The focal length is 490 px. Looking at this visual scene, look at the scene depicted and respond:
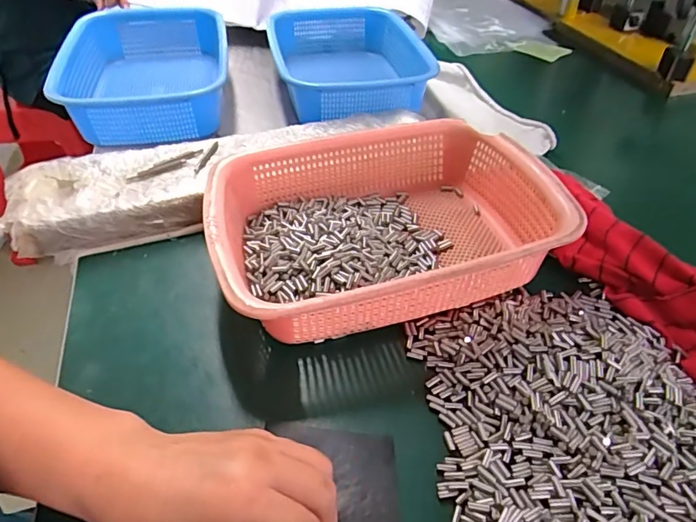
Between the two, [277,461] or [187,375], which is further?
[187,375]

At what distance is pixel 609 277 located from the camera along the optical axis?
432 millimetres

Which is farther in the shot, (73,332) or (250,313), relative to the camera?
(73,332)

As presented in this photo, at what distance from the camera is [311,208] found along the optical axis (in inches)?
19.58

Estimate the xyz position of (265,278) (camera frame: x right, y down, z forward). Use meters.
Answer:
(-0.070, 0.015, 0.411)

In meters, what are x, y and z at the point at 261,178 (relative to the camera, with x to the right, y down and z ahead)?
(-0.086, -0.082, 0.483)

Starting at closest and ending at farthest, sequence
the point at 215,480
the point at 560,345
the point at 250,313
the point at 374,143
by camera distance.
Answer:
the point at 215,480 < the point at 250,313 < the point at 560,345 < the point at 374,143

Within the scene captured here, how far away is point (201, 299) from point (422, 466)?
0.752 ft

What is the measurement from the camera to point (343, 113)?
2.042 ft

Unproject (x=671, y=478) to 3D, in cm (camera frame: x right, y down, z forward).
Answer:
(20.3, 13.6, 30.4)

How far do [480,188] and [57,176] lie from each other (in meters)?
0.428

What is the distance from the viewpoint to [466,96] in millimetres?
732

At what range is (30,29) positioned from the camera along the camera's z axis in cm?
106.5

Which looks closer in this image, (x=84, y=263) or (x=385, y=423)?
(x=385, y=423)

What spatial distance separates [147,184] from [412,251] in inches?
10.65

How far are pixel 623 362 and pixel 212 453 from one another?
0.295 metres

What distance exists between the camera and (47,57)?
110.3 centimetres

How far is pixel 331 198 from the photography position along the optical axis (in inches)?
20.11

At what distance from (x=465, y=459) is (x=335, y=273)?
17.0 centimetres

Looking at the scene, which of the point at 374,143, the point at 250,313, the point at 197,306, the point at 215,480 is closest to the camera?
the point at 215,480

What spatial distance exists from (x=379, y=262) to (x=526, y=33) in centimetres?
72.8

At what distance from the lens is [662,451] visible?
0.315m

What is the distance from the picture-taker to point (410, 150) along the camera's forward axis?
0.518 metres
